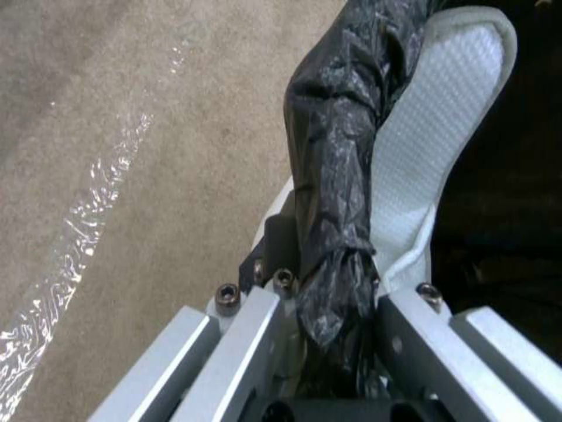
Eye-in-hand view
Query: From where this photo was taken, how far away is the point at 223,236 (m)?
Result: 0.444 m.
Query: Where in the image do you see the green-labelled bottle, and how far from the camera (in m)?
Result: Green-labelled bottle not visible.
Query: I want to know how far the black bag at 334,175 is from the camera. I need it in m.
Result: 0.097 m.
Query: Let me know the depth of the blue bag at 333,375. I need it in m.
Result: No blue bag in view.
